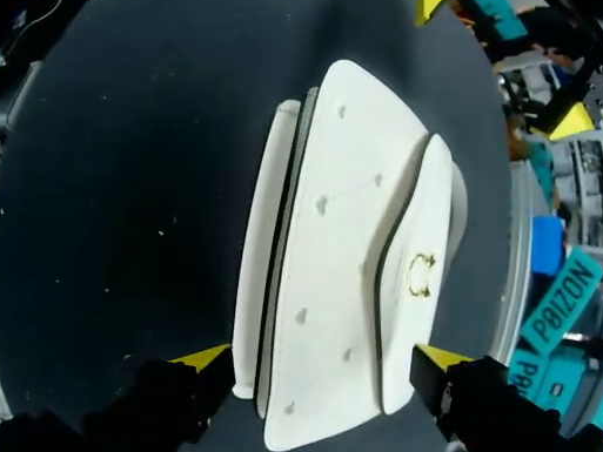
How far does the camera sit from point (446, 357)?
3.1 inches
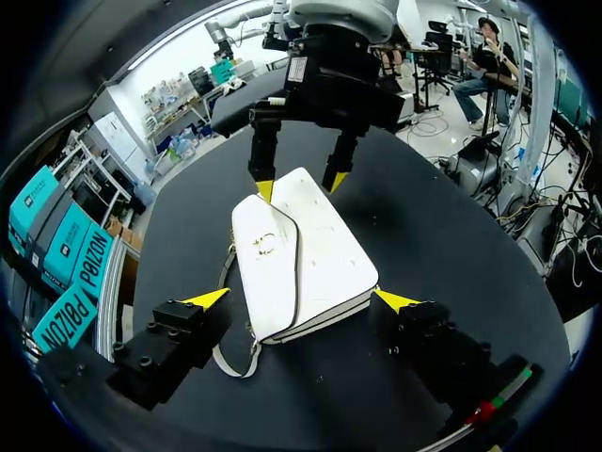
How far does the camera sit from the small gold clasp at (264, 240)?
9.4 inches
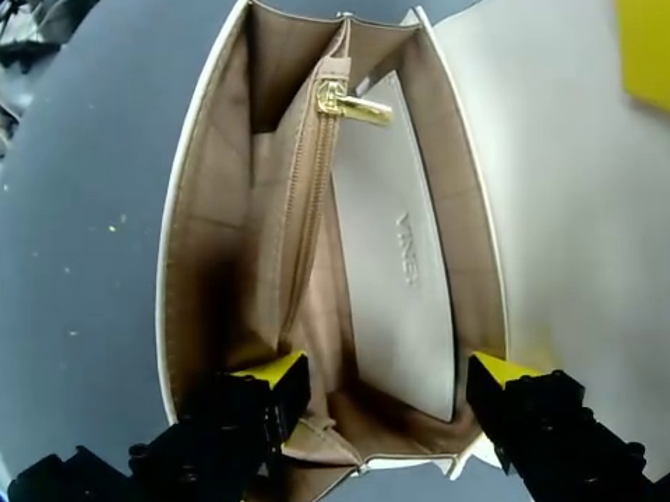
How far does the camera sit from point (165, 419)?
5.8 inches
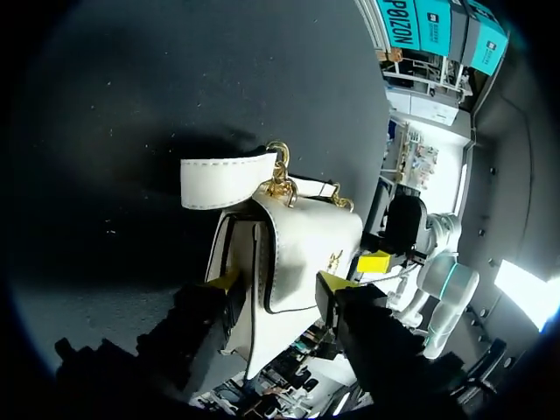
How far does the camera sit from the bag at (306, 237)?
4.8 inches
